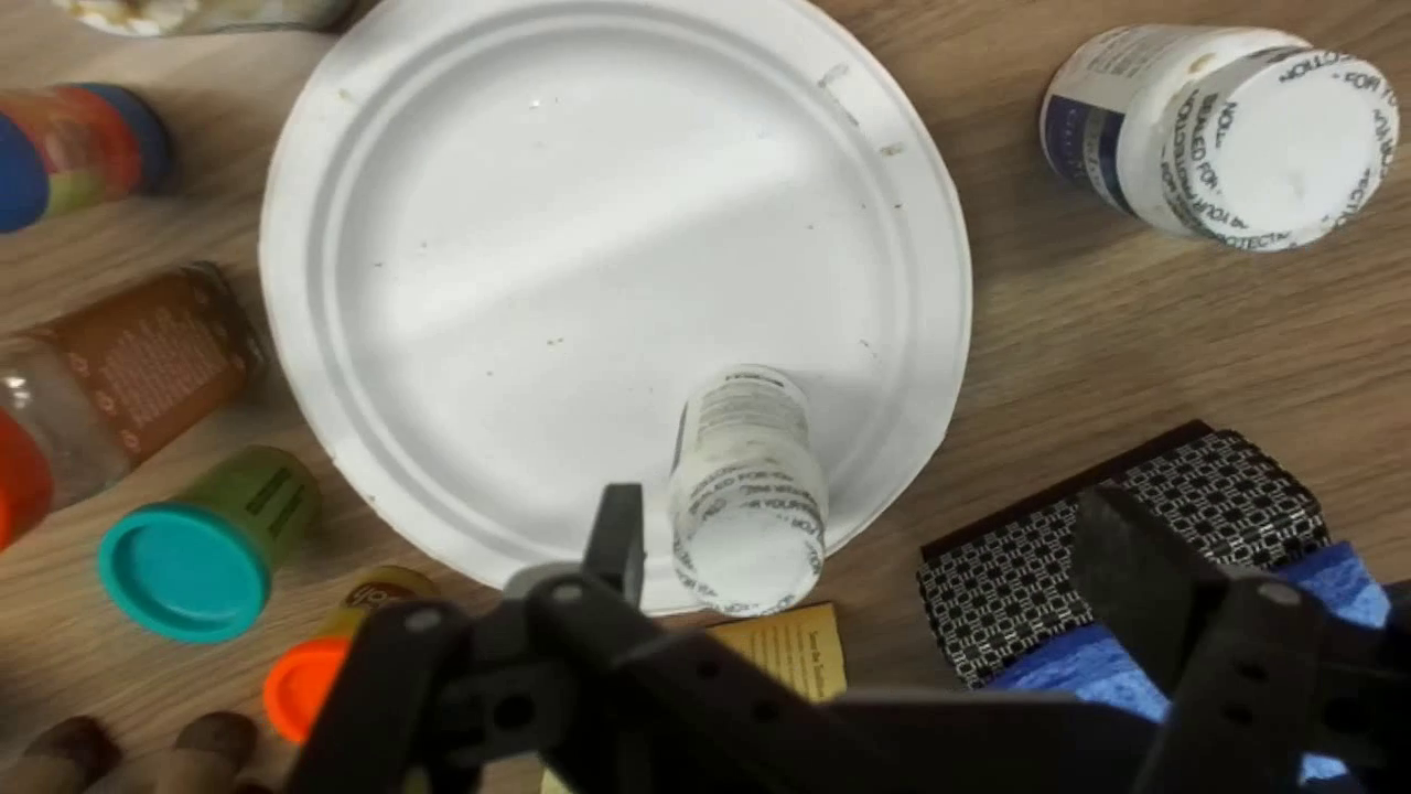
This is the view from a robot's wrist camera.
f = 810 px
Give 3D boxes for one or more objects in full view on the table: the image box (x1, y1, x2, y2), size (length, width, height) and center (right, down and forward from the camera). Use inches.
1. teal lid container: [98, 447, 321, 643], [2.0, 1.9, 2.1], [-6.5, 1.8, 11.0] in

